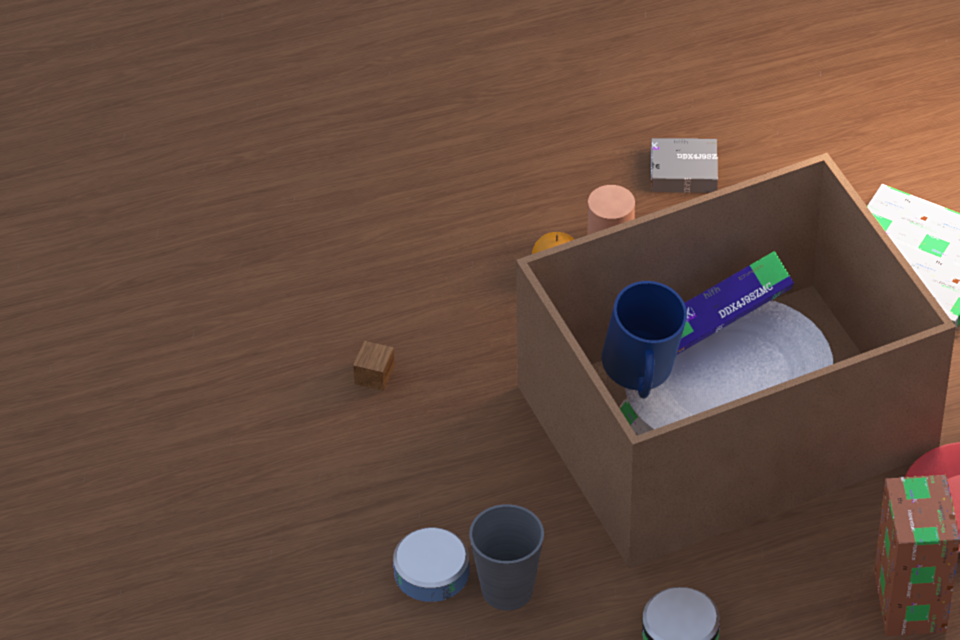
Query: Estimate depth: the cup located at (507,554). Answer in m. No need to be exact. Format: JSON
Result: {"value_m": 3.7}
Query: Say the depth of the can located at (431,564). Answer in m. No need to be exact. Format: JSON
Result: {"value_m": 3.7}
Query: How far away from the viewer does the spot at (701,526) sit? Answer in m. No need to be exact. Format: JSON
Result: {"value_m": 3.7}
